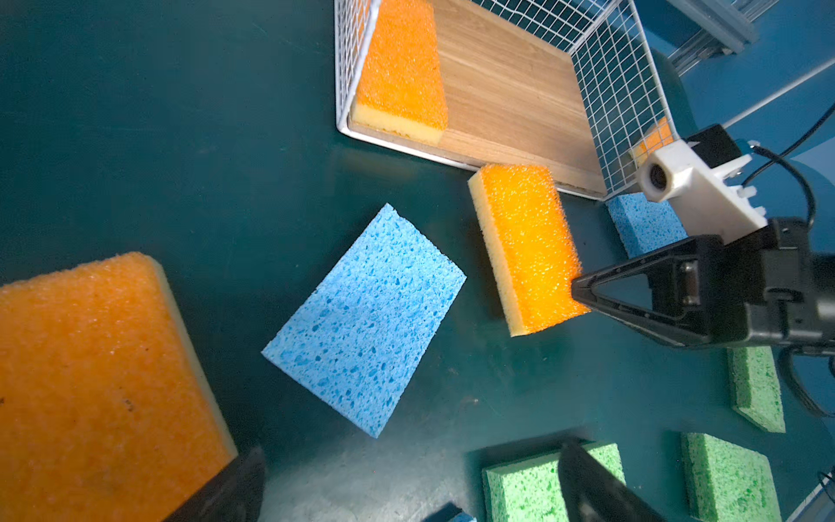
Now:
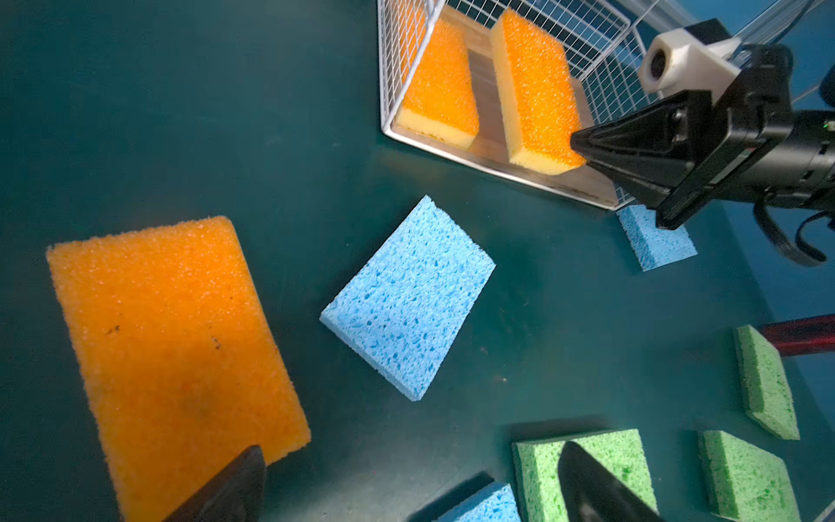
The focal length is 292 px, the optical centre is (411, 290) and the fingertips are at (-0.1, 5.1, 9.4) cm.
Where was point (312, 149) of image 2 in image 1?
[254, 156]
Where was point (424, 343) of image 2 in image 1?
[382, 374]
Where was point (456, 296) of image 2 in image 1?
[420, 316]
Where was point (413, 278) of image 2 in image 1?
[371, 301]
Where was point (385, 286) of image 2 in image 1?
[337, 313]
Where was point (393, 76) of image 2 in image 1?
[347, 64]
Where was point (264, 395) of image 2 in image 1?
[188, 458]
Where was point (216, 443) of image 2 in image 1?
[131, 520]
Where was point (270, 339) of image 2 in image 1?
[195, 392]
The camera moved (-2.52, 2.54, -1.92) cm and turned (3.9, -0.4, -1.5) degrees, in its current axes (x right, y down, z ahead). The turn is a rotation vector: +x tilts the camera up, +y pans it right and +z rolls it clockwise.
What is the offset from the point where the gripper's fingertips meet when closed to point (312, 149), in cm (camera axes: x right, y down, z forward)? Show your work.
In image 1: (254, 156)
Lens distortion: small
Corrected for the turn = (254, 156) rotated by (-3.9, 0.4, 1.5) degrees = (264, 176)
Shift in x = 264 - 312 = -48 px
Pixels from centre = 264 - 411 = -147 px
Depth = (focal length × move right - pixels from centre × move ahead) / shift = (292 × (-2.52) - (-147) × (-1.92)) / (-48) = (-735.84 - 282.24) / (-48) = -1018.08 / (-48) = 21.2 cm
Right of the camera ≈ -7.2 cm
Down from the camera ≈ -9.5 cm
Offset = (right, down, depth) - fingertips = (-7.2, -9.5, 21.2) - (-0.1, 5.1, 9.4) = (-7.1, -14.6, 11.8) cm
If I closed now, would that point be between the fingertips? no
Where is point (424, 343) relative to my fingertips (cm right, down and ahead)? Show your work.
In image 1: (382, 374)
Lens distortion: small
Corrected for the turn = (382, 374) rotated by (-3.9, 0.4, 1.5) degrees = (381, 395)
Shift in y = 395 - 343 = 52 px
Pixels from centre = 395 - 290 = 105 px
Depth = (focal length × move down - pixels from centre × move ahead) / shift = (292 × 2.54 - 105 × (-1.92)) / 52 = (741.68 - (-201.6)) / 52 = 943.28 / 52 = 18.1 cm
Right of the camera ≈ 0.8 cm
Down from the camera ≈ 3.1 cm
Offset = (right, down, depth) - fingertips = (0.8, 3.1, 18.1) - (-0.1, 5.1, 9.4) = (0.9, -2.0, 8.7) cm
If I closed now, would that point be between the fingertips? no
